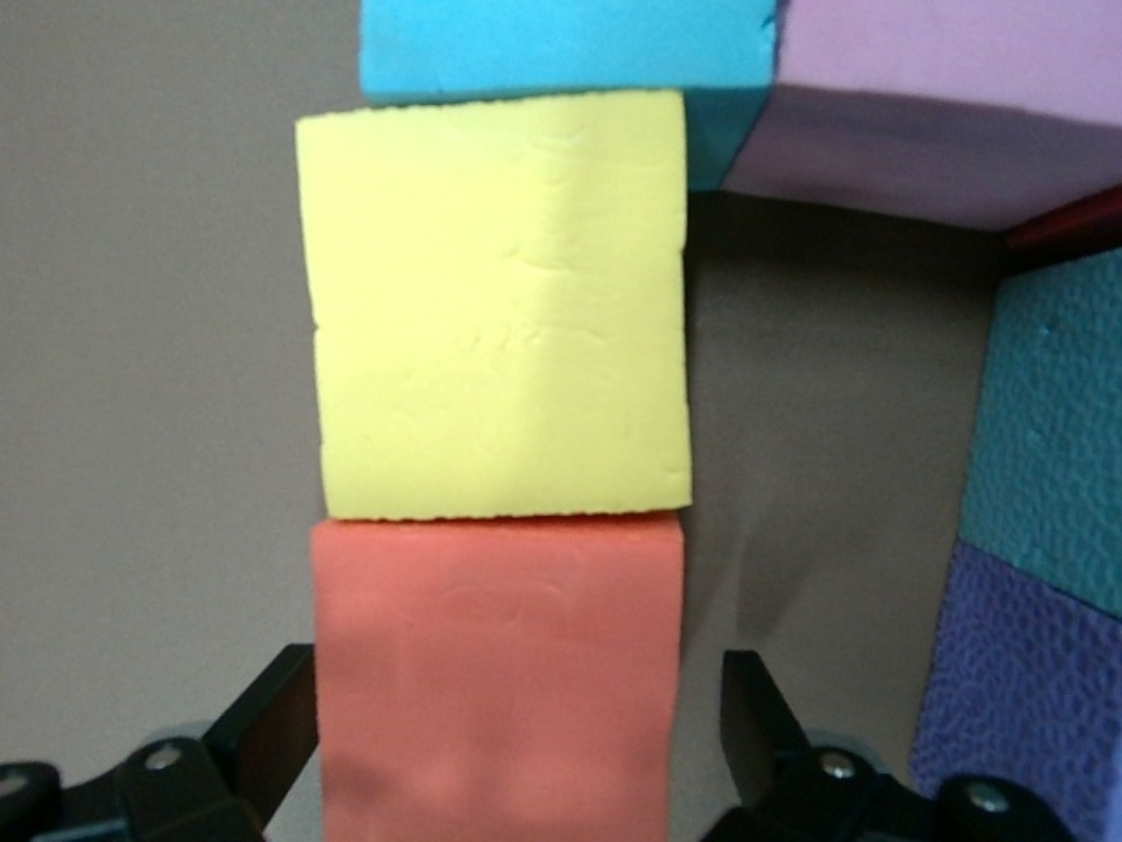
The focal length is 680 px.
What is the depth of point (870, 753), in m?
0.163
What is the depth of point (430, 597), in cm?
10.8
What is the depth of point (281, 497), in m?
0.171
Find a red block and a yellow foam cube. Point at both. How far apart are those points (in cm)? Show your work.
Red block: at (497, 656), depth: about 10.8 cm
Yellow foam cube: at (493, 244), depth: about 10.2 cm
Gap in the image plane: about 6.4 cm
Depth gap = 10.8 - 10.2 = 0.6 cm
Distance = sqrt(gap in the image plane^2 + depth gap^2) = sqrt(6.4^2 + 0.6^2) = 6.4 cm
